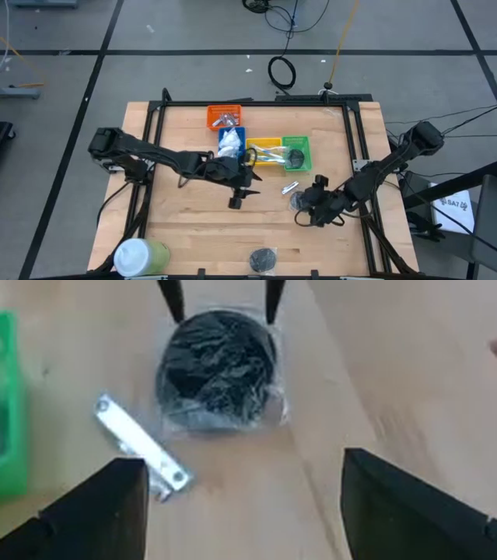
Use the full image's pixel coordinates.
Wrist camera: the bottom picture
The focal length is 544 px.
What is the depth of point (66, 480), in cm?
33.1
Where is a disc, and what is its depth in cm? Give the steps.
Position in the image: (219, 371)
Edge pixels: (157, 370), (280, 370)
Apparent size = 280 - 157 = 123 px
Physical size ~ 8.1 cm
Distance = focal length * physical size / apparent size = 544 * 8.1 / 123 = 35.8 cm
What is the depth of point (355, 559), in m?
0.097
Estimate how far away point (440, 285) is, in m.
0.387
